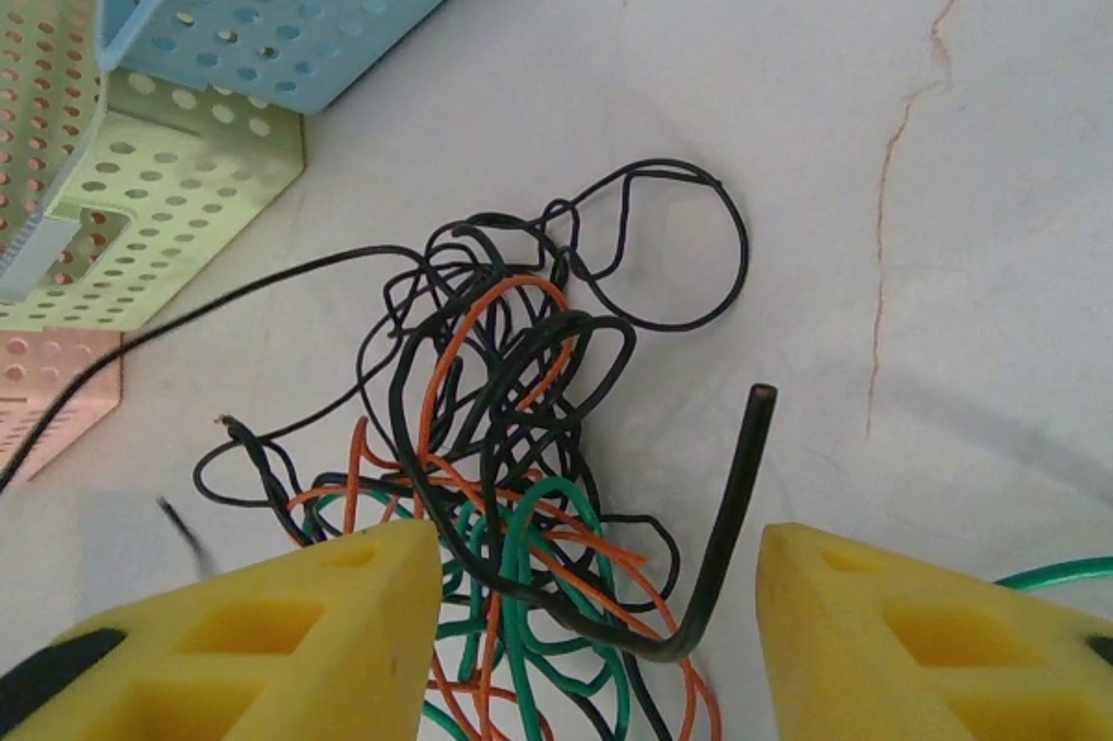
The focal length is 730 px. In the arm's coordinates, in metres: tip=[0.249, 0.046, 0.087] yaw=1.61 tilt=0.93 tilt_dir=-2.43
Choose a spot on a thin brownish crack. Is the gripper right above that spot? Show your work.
Thin brownish crack: at (939, 54)
Spot straight below the gripper: (832, 518)
Offset right in the picture ≈ 0.030 m
Offset up in the picture ≈ 0.096 m
Picture right, in the arm's axes = (cos(yaw), sin(yaw)) = (cos(1.61), sin(1.61)) = (-0.039, 0.999)
Picture up, in the arm's axes = (-sin(yaw), cos(yaw)) = (-0.999, -0.039)
Move = offset right × picture right + offset up × picture up = 0.030 × (-0.039, 0.999) + 0.096 × (-0.999, -0.039) = (-0.097, 0.026) m
Goal = tip + move = (0.249, 0.046) + (-0.097, 0.026) = (0.152, 0.072) m
Distance to move = √((-0.097)² + 0.026²) = 0.100 m
Lined up (within 0.02 m)? 0.100 ≥ 0.02, so no
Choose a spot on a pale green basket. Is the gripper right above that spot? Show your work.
Pale green basket: at (134, 175)
Spot straight below the gripper: (832, 518)
Offset right in the picture ≈ -0.248 m
Offset up in the picture ≈ 0.119 m
Picture right, in the arm's axes = (cos(yaw), sin(yaw)) = (cos(1.61), sin(1.61)) = (-0.039, 0.999)
Picture up, in the arm's axes = (-sin(yaw), cos(yaw)) = (-0.999, -0.039)
Move = offset right × picture right + offset up × picture up = -0.248 × (-0.039, 0.999) + 0.119 × (-0.999, -0.039) = (-0.109, -0.252) m
Goal = tip + move = (0.249, 0.046) + (-0.109, -0.252) = (0.140, -0.206) m
Distance to move = √((-0.109)² + (-0.252)²) = 0.275 m
Lined up (within 0.02 m)? 0.275 ≥ 0.02, so no
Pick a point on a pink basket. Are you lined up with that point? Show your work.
Pink basket: at (39, 362)
Spot straight below the gripper: (832, 518)
Offset right in the picture ≈ -0.422 m
Offset up in the picture ≈ 0.059 m
Picture right, in the arm's axes = (cos(yaw), sin(yaw)) = (cos(1.61), sin(1.61)) = (-0.039, 0.999)
Picture up, in the arm's axes = (-sin(yaw), cos(yaw)) = (-0.999, -0.039)
Move = offset right × picture right + offset up × picture up = -0.422 × (-0.039, 0.999) + 0.059 × (-0.999, -0.039) = (-0.042, -0.424) m
Goal = tip + move = (0.249, 0.046) + (-0.042, -0.424) = (0.207, -0.378) m
Distance to move = √((-0.042)² + (-0.424)²) = 0.426 m
Lined up (within 0.02 m)? 0.426 ≥ 0.02, so no
